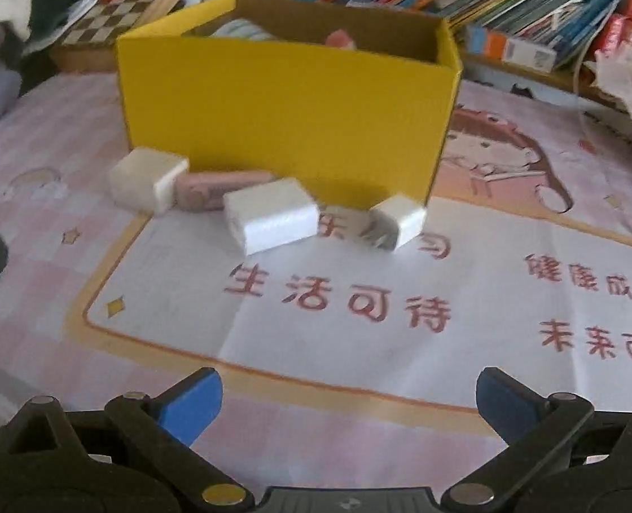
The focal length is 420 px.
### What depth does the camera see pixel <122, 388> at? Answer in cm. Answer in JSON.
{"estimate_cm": 19}

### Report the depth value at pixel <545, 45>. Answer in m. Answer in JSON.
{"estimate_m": 0.56}

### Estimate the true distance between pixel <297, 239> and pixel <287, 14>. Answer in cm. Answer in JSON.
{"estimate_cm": 28}

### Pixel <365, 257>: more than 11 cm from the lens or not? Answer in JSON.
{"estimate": true}

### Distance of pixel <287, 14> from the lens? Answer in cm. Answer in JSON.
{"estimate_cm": 40}

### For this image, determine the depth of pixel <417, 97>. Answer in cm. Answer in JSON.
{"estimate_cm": 24}

